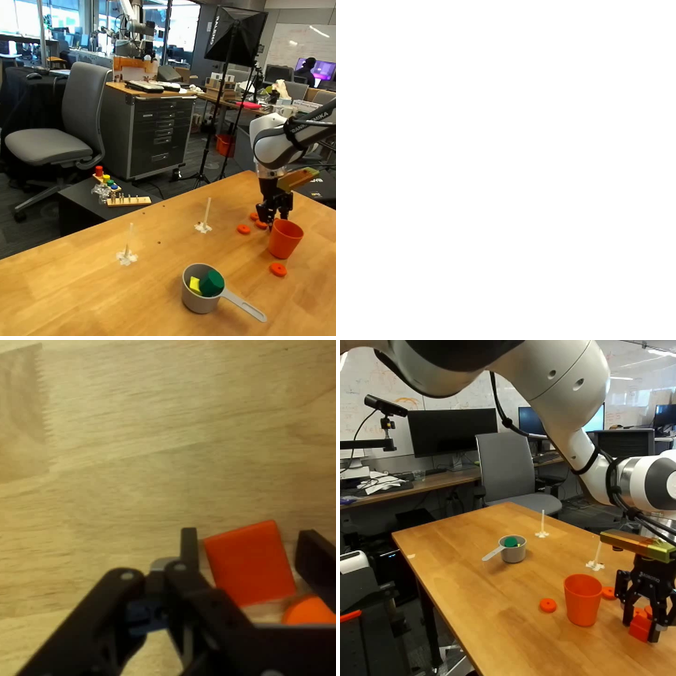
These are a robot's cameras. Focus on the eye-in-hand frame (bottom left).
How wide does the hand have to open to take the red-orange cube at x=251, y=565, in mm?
32
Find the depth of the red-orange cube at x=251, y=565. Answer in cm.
14
